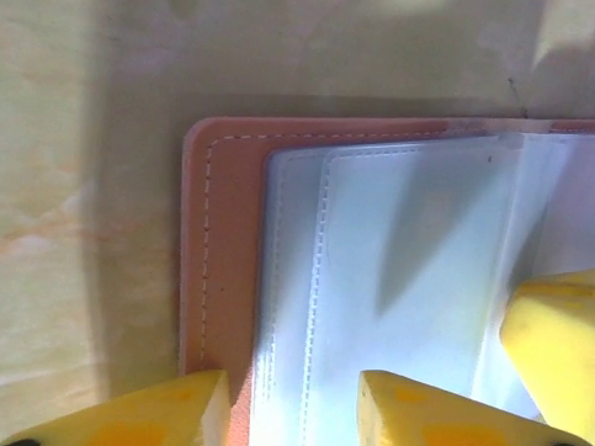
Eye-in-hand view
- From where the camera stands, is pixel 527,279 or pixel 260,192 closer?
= pixel 260,192
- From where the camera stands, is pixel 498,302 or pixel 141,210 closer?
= pixel 141,210
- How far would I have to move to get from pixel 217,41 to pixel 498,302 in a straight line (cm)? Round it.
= 10
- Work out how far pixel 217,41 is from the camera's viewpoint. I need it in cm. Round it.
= 8
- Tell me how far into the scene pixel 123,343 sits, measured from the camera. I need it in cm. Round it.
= 8
